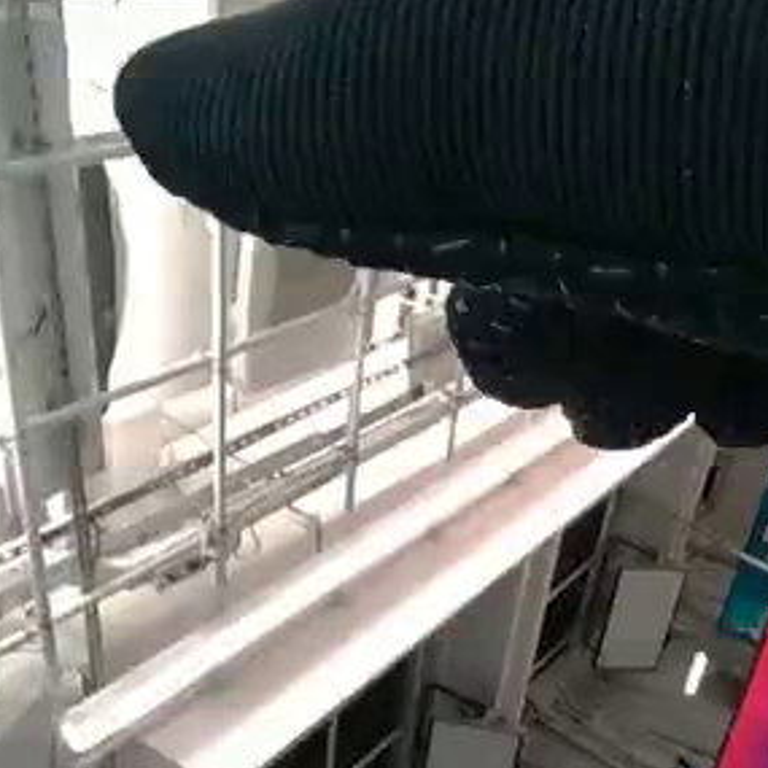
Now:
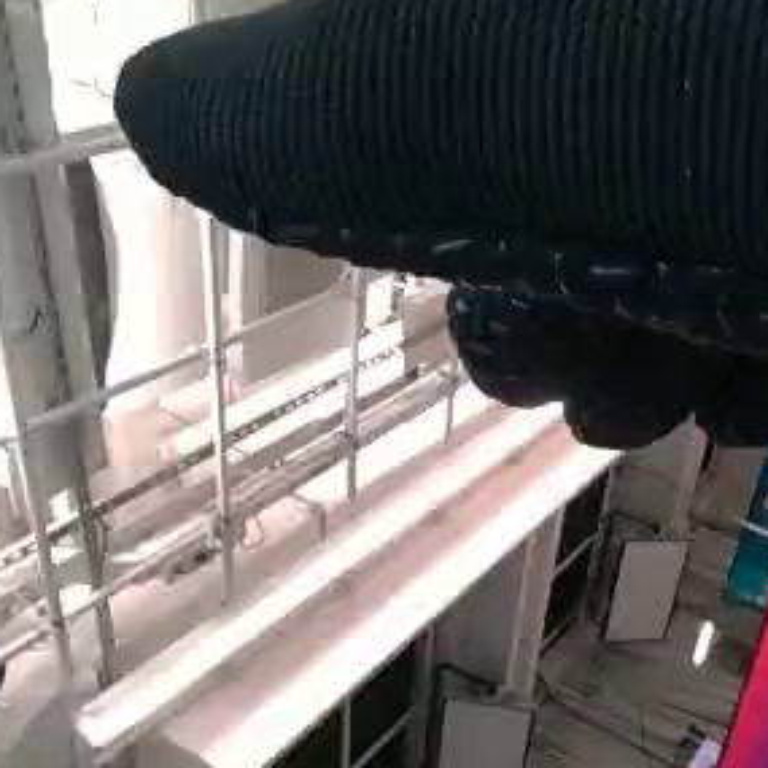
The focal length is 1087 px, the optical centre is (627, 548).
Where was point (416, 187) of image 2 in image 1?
on the gripper
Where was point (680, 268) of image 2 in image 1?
on the gripper
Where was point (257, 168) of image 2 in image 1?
on the gripper
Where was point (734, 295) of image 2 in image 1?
on the gripper
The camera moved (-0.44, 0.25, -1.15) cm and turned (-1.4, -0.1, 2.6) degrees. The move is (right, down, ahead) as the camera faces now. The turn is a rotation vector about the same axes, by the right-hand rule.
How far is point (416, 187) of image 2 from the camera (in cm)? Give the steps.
Same point in image 1: it moves with the camera, so can't triangulate
Depth by eye: about 7.6 cm
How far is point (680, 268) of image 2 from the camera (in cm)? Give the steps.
Same point in image 1: it moves with the camera, so can't triangulate
Depth by eye: about 7.1 cm
